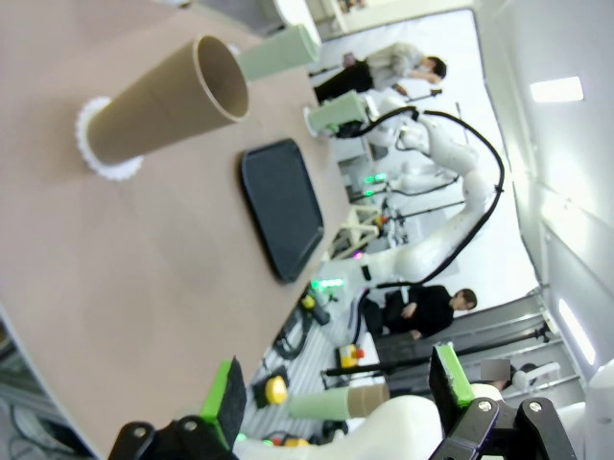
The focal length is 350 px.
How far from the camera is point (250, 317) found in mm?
527

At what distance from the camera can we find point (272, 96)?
2.671ft

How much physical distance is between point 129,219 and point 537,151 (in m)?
4.194

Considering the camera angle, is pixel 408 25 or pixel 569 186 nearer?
pixel 569 186

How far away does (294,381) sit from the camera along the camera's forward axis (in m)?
0.907

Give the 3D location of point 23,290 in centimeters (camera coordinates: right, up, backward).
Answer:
(-22.9, -4.5, -21.2)

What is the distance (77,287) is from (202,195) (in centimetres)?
24.6

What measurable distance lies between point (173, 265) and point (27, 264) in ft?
0.619

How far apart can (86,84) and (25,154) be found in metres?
0.119

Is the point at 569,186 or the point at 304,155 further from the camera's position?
the point at 569,186

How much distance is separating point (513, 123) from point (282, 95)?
3.626 metres

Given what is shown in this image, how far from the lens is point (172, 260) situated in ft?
1.303

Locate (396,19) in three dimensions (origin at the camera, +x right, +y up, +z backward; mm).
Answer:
(942, 2280, -3117)

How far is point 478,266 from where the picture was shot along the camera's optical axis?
3.886 metres

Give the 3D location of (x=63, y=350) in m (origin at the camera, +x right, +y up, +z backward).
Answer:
(-0.208, -0.098, -0.235)

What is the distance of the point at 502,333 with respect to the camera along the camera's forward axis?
3718 millimetres

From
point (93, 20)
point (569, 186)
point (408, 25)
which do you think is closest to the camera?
point (93, 20)

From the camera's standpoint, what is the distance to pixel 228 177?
554 millimetres

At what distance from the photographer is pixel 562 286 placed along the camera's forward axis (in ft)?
11.246

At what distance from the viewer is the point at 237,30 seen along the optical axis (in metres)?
0.696

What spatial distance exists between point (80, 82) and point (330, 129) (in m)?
0.891

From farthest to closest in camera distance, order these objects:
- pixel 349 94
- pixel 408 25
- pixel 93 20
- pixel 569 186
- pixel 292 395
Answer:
pixel 408 25, pixel 569 186, pixel 349 94, pixel 292 395, pixel 93 20

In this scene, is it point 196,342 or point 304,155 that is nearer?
point 196,342
